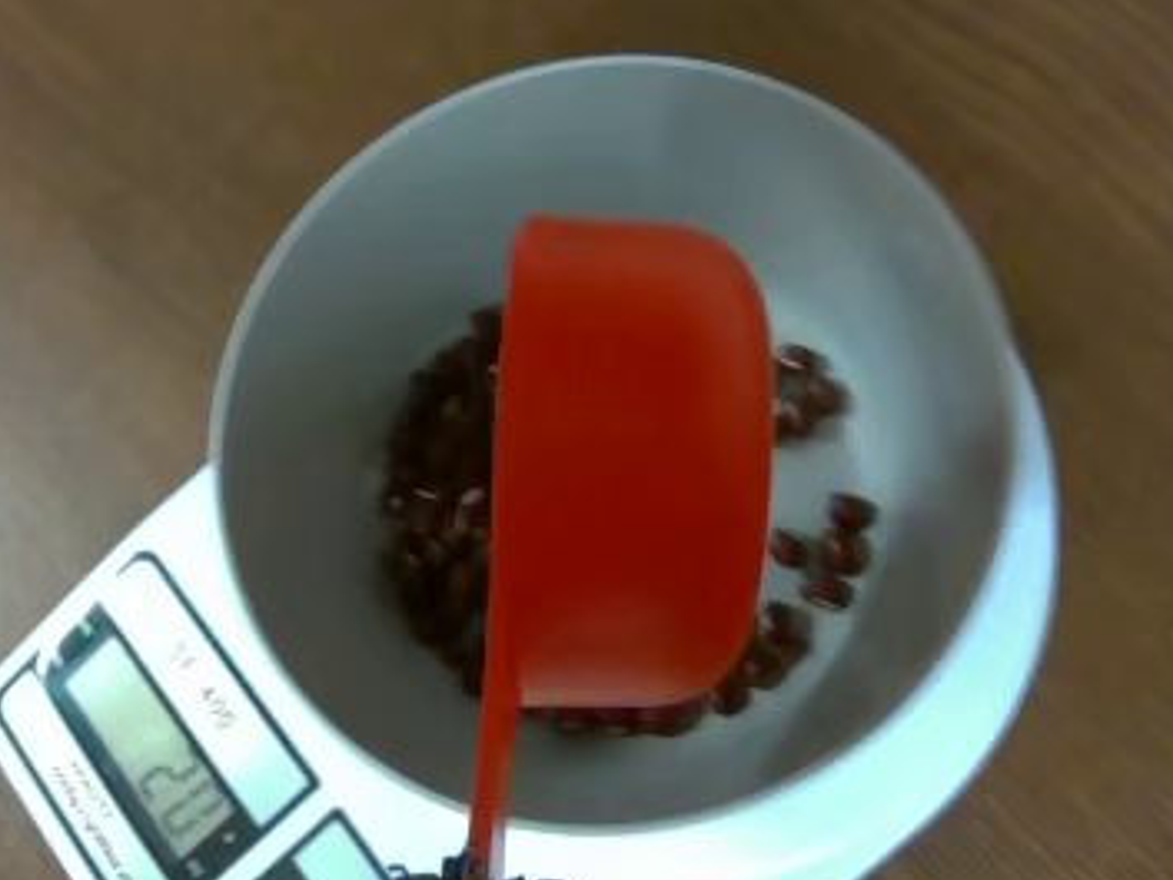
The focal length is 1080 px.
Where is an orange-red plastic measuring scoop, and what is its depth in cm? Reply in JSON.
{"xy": [636, 347], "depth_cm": 10.5}
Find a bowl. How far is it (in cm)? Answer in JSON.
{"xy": [616, 137], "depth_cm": 18.1}
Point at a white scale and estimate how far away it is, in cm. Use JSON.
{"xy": [224, 825], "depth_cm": 22.9}
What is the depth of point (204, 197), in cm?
28.6
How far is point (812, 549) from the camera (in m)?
0.192
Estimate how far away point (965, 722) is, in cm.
18.7
